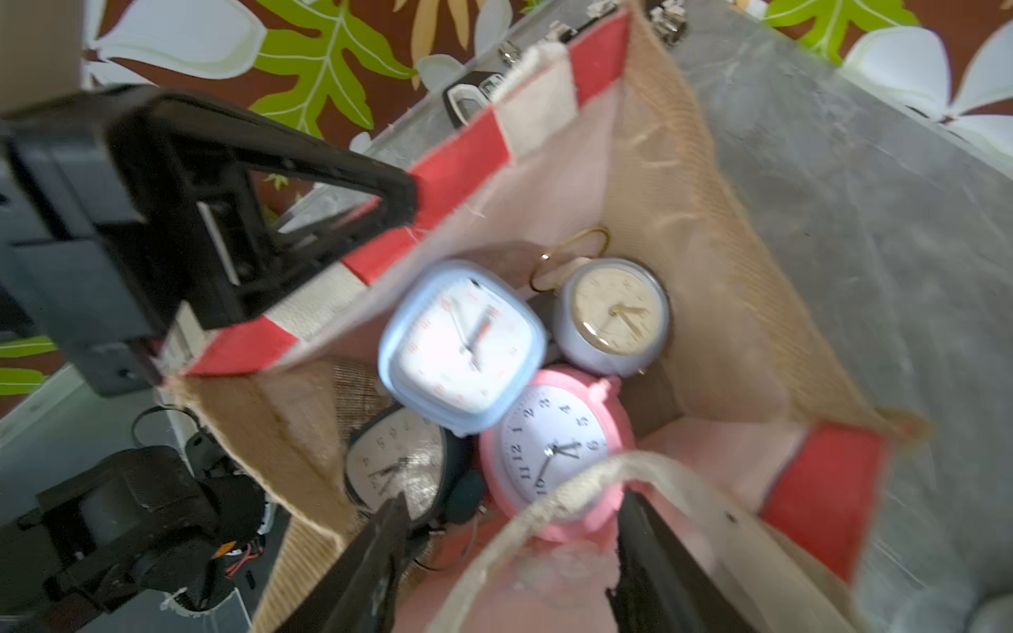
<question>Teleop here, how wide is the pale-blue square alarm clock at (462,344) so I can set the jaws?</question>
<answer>about 91 mm</answer>
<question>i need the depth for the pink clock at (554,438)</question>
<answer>about 251 mm</answer>
